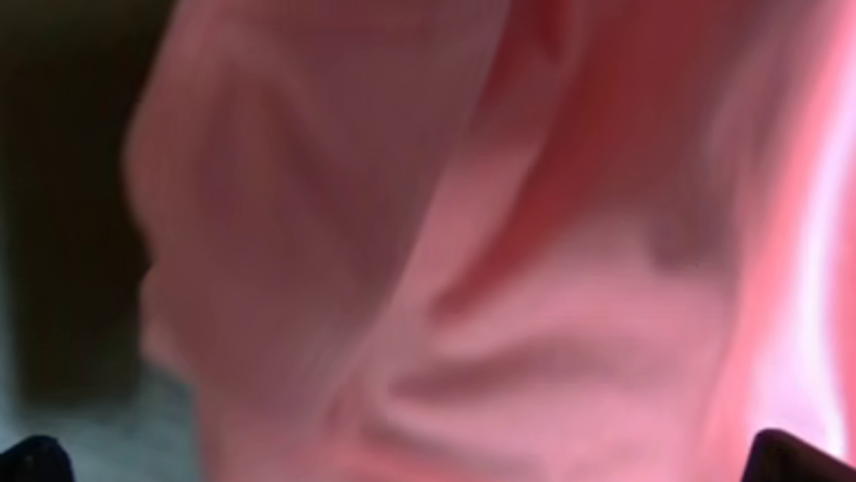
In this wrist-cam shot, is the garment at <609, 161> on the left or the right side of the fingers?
right
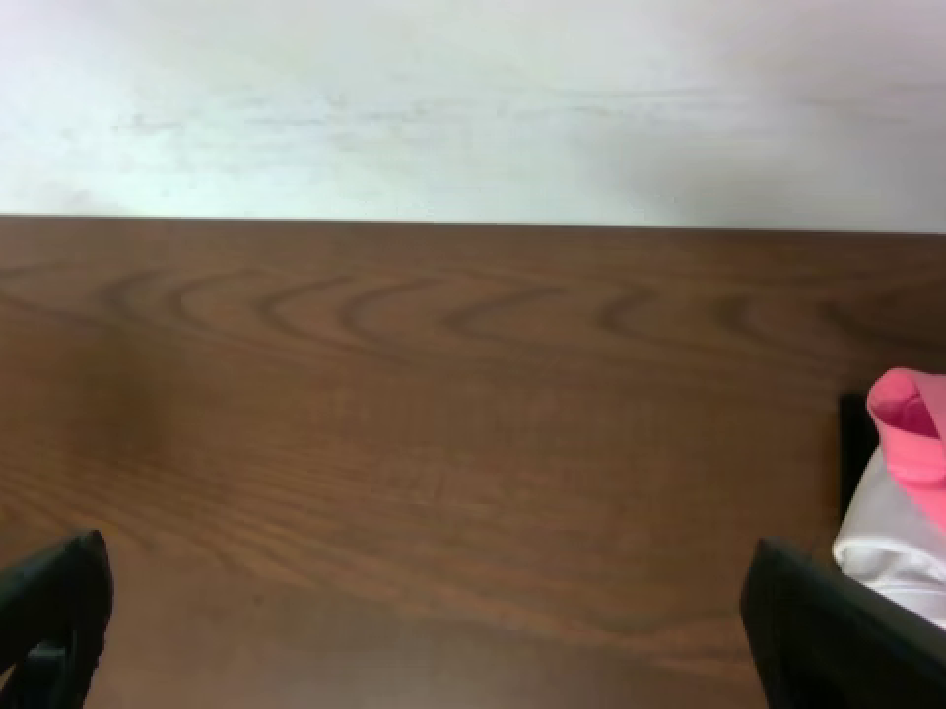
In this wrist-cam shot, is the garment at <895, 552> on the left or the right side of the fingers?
right
